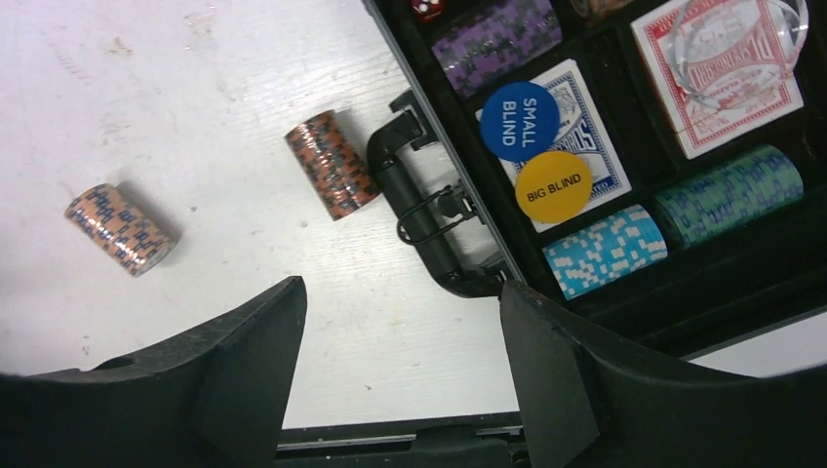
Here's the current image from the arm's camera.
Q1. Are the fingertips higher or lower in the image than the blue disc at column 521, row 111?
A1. Lower.

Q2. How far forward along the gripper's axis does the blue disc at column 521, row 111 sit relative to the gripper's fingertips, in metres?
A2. 0.142 m.

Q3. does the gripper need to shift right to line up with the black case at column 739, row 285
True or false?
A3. True.

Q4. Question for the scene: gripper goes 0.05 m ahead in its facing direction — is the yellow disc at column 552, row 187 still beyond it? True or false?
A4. True.

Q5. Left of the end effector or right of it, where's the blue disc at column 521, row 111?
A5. Right.

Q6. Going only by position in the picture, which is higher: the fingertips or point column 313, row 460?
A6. The fingertips.

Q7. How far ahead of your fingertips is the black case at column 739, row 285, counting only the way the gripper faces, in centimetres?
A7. 7.1 cm.

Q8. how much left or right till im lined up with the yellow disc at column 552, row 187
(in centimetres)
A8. 9.4 cm to the right.

